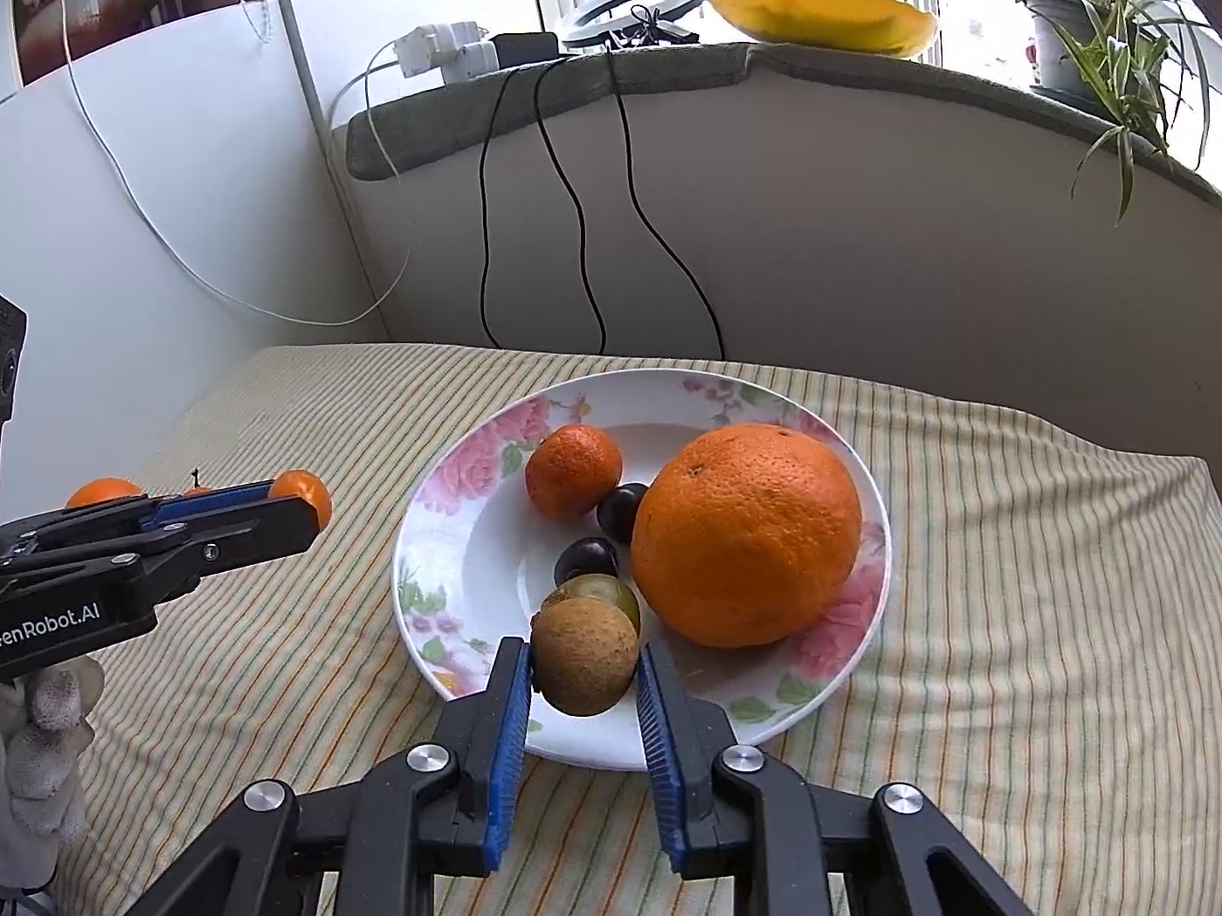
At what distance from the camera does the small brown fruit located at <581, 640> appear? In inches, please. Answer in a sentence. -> From the viewpoint of this photo, the small brown fruit located at <581, 640> is 4.3 inches away.
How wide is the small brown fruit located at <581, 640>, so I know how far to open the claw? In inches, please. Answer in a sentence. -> The real-world width of the small brown fruit located at <581, 640> is close to 0.9 inches.
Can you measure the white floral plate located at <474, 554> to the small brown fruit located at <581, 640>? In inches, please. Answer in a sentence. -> From the white floral plate located at <474, 554> to the small brown fruit located at <581, 640> it is 4.2 inches.
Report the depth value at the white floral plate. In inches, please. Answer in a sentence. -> Seen from the camera, the white floral plate lies at a depth of 8.2 inches.
